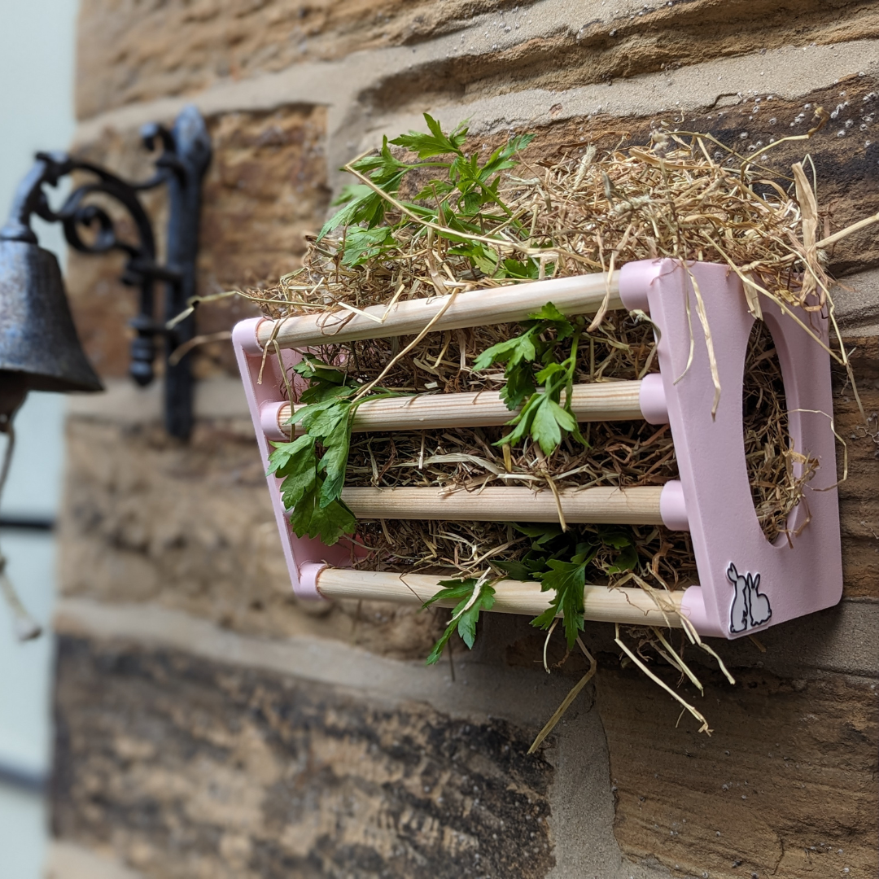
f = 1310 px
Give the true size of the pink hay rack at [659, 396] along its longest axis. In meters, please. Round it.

Maybe 0.27 meters.

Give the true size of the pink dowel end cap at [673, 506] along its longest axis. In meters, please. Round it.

Maybe 0.02 meters.

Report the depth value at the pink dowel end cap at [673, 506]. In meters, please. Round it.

0.57 meters.

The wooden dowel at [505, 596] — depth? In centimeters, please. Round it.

I'd say 63 centimeters.

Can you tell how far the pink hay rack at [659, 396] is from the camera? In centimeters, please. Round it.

That's 56 centimeters.

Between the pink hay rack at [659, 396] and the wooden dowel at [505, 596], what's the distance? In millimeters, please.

131 millimeters

